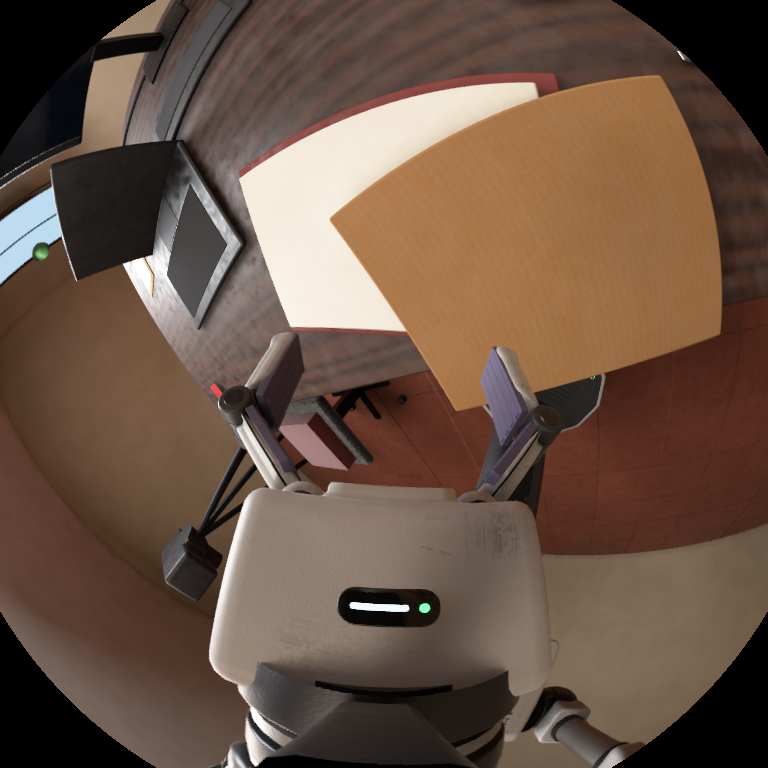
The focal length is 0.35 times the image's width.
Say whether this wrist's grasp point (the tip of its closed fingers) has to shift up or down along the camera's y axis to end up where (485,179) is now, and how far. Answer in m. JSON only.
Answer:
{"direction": "up", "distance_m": 0.189}

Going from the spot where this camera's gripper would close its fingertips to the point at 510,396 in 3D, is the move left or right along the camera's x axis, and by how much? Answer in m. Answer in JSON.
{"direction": "right", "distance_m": 0.047}

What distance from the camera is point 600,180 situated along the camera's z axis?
0.485 feet

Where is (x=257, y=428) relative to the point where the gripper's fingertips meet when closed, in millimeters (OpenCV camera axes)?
(-48, 29, -52)

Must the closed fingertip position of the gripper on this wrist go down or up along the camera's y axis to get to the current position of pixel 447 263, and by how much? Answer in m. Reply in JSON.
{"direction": "up", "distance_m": 0.121}

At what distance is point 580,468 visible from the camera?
1385 millimetres

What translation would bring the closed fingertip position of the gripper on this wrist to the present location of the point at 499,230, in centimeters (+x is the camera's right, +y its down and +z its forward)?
(11.5, -14.6, 9.5)

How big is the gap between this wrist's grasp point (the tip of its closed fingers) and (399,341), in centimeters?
34.9

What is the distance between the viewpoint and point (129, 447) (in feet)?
7.424

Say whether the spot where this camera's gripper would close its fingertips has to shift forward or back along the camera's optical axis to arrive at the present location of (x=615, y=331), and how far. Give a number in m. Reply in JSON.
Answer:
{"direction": "forward", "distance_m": 0.104}

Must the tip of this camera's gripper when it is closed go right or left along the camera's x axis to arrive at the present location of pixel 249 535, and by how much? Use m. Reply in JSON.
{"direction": "left", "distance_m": 0.034}

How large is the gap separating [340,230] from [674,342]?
1.520 ft

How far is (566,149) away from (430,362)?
0.321 m

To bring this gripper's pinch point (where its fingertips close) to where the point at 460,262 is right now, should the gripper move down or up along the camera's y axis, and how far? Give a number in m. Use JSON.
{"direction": "up", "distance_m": 0.121}

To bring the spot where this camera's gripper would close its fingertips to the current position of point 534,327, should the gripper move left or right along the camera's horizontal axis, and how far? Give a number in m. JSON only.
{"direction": "right", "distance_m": 0.176}

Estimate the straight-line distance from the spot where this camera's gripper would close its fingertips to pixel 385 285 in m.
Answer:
0.214

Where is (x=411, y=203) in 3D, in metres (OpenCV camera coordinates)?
(0.029, -0.193, 0.243)

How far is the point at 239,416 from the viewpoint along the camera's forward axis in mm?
90

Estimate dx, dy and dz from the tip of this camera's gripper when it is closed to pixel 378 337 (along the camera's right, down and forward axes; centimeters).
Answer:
(-1.6, -7.3, 36.0)

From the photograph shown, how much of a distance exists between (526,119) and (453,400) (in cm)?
38.5
